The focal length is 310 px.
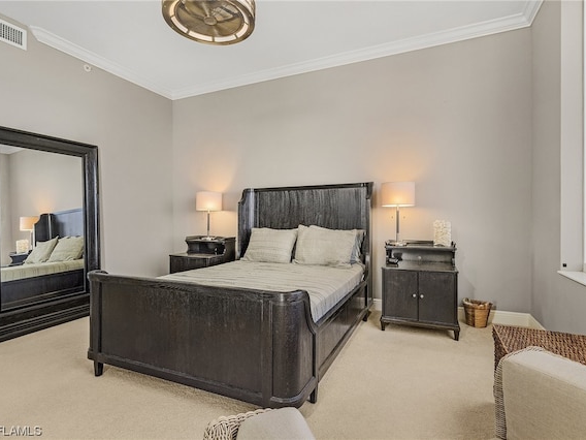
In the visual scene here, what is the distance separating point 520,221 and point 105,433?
12.0 feet

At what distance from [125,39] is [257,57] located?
1455 millimetres

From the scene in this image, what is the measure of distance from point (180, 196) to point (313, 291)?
3451 mm

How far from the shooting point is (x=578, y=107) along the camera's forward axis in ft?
7.08

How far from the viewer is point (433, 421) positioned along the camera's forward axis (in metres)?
1.65

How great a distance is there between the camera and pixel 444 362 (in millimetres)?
2307

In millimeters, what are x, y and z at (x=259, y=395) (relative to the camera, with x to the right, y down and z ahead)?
(-178, 945, 1658)

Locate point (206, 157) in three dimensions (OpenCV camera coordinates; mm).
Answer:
(-1276, -931, 4607)

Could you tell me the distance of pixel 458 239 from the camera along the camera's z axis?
10.5 feet

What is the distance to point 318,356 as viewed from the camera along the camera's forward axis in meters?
1.90

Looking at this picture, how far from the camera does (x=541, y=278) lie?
266 cm

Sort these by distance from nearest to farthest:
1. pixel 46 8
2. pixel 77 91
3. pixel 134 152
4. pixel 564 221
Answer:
pixel 564 221, pixel 46 8, pixel 77 91, pixel 134 152

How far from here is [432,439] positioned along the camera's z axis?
1519 millimetres

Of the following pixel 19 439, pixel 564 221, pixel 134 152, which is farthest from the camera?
pixel 134 152

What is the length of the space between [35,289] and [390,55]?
4.62m

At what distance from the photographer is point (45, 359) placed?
2.49 m

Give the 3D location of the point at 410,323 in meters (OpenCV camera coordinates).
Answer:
(1.11, 0.98, 2.84)

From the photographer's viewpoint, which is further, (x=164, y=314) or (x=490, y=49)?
(x=490, y=49)

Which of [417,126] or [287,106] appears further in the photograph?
[287,106]

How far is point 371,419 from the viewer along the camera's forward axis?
5.49ft

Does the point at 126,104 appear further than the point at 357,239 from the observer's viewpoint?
Yes

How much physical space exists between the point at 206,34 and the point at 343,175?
2.09 metres

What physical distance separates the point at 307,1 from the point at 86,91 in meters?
2.81
